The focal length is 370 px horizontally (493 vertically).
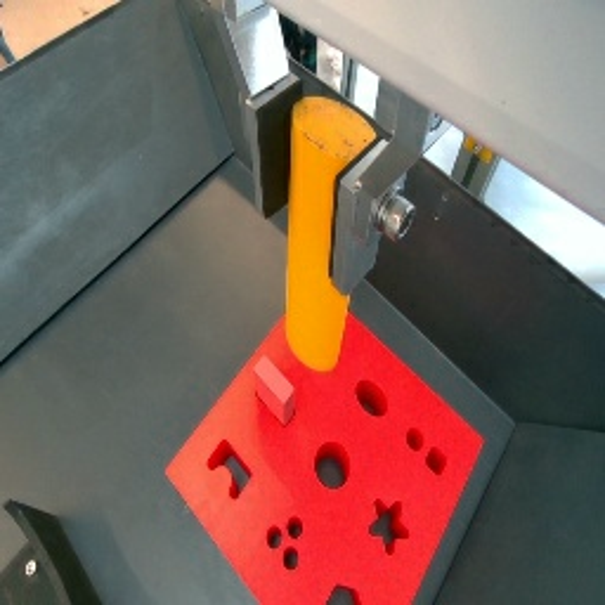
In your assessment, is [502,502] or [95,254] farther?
[95,254]

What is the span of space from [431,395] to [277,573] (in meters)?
0.20

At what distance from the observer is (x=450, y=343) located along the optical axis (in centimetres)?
45.7

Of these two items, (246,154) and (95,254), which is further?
(246,154)

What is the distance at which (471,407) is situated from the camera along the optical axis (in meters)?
0.44

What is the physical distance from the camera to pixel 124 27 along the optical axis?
1.682 ft

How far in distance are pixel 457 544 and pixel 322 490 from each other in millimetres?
156

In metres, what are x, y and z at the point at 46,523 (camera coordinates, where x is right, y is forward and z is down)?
(-0.246, 0.360, 0.164)

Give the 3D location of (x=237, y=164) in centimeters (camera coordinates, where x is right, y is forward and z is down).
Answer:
(-9.4, 59.5, -16.7)

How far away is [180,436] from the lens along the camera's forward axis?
42.5 centimetres

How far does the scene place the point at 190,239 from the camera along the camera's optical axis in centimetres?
53.5

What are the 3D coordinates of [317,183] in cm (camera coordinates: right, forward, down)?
(0.8, 13.6, -3.3)

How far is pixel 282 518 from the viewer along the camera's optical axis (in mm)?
346

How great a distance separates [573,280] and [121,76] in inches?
22.60

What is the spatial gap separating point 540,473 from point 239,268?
397 millimetres

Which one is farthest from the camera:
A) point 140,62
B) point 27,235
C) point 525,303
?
point 140,62

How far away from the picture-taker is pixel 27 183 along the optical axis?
0.46m

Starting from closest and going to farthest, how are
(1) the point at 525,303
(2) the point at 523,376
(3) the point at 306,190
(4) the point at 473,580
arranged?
(3) the point at 306,190 → (4) the point at 473,580 → (1) the point at 525,303 → (2) the point at 523,376

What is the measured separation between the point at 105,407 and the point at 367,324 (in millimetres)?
332

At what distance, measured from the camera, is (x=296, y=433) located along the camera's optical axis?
378 millimetres

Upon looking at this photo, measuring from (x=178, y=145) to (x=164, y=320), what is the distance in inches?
8.19

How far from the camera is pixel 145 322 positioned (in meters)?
0.48
